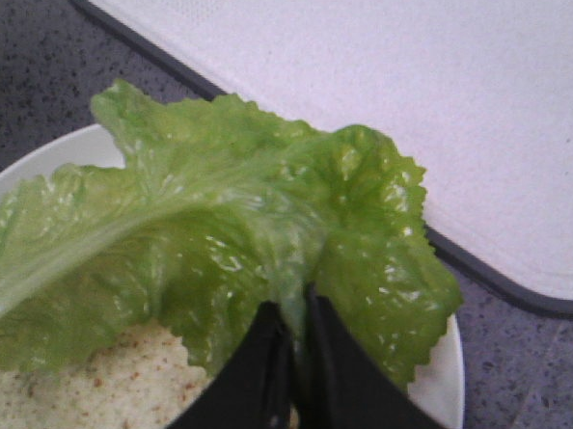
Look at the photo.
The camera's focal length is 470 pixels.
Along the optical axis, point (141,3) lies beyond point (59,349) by 109 millimeters.
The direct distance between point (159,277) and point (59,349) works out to 35 millimeters.
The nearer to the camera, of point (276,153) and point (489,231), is point (276,153).
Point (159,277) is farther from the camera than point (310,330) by 39 millimeters.
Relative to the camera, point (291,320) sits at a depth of 101 millimeters.
